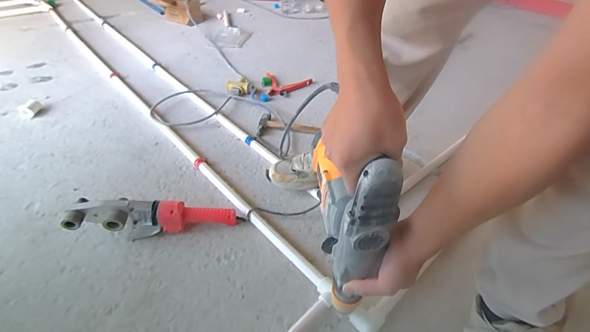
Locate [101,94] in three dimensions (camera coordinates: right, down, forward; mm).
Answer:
(-700, -260, 1219)

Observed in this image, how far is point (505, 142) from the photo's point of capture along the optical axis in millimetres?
272

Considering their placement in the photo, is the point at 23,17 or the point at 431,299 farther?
the point at 23,17

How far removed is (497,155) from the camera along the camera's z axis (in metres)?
0.28

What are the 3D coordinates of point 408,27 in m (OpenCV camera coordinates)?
(0.178, -0.215, 0.478)

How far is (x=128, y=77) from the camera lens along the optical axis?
1.35m

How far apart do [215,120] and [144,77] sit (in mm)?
483

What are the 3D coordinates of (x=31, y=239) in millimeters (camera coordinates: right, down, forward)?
(-587, 167, 756)

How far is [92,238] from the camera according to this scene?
0.76 m

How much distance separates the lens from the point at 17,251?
0.73 meters

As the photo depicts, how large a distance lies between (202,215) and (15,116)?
811mm

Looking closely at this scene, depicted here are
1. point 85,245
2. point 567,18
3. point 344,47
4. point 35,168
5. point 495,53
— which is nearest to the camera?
point 567,18

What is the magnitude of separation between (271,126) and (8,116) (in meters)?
0.85

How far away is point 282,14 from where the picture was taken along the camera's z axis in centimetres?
201.9

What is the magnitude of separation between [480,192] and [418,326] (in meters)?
0.41

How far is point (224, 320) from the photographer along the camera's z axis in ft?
2.00

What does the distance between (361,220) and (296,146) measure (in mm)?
661

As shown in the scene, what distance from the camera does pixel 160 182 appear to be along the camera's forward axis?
885mm

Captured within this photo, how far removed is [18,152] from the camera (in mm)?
974

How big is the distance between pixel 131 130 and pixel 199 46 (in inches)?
26.70

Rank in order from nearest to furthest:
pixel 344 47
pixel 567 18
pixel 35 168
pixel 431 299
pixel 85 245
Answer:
pixel 567 18 → pixel 344 47 → pixel 431 299 → pixel 85 245 → pixel 35 168

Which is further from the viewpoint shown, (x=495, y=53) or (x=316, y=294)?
(x=495, y=53)

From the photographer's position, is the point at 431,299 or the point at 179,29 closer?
the point at 431,299
